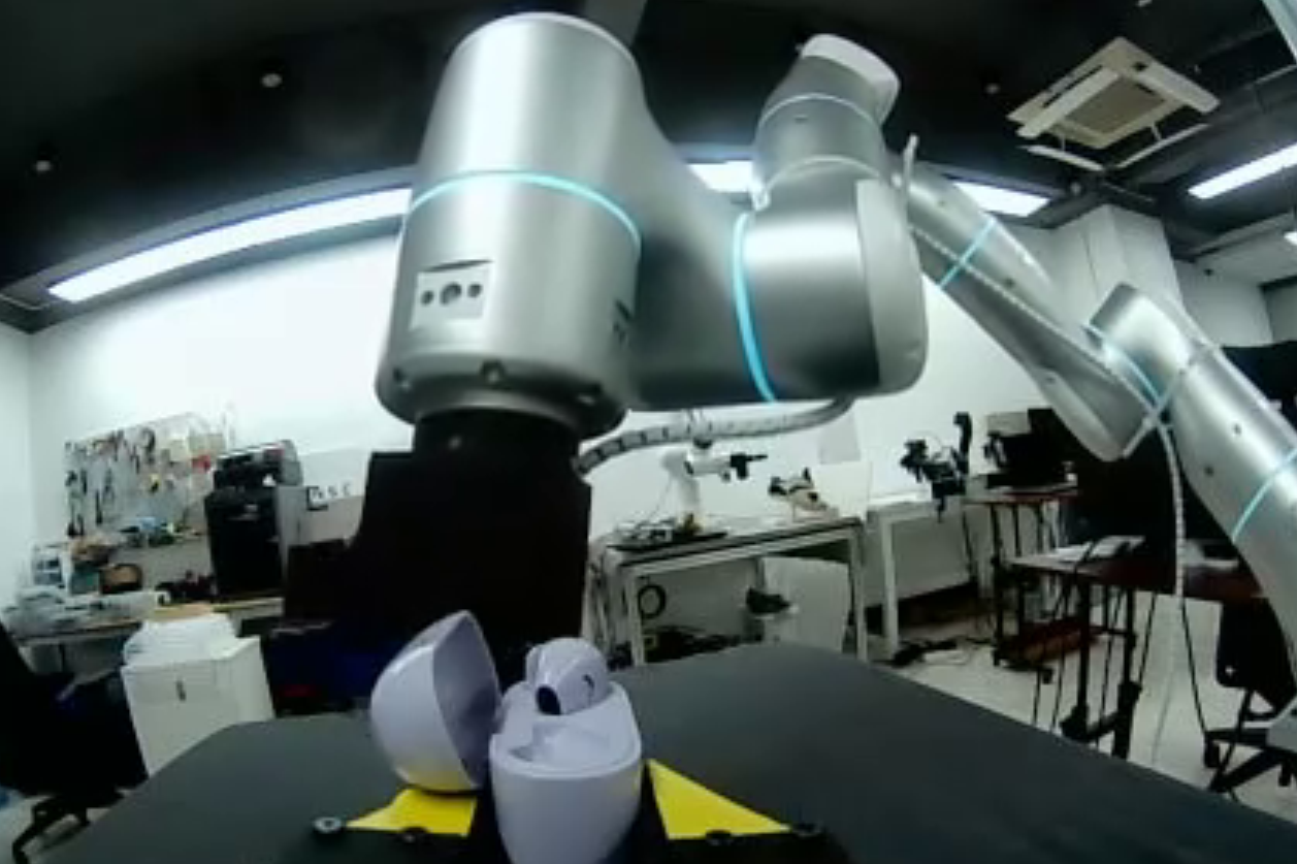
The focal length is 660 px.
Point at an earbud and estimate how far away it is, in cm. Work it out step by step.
Pixel: (564, 670)
Endpoints: (527, 676), (608, 676)
Apparent span = 608 - 527 = 81 px
Real span ≈ 1.5 cm
Depth = focal length · real span / apparent span = 660 · 1.5 / 81 = 12.2 cm
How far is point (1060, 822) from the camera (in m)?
0.241
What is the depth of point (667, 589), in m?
3.193
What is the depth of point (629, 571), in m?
2.297
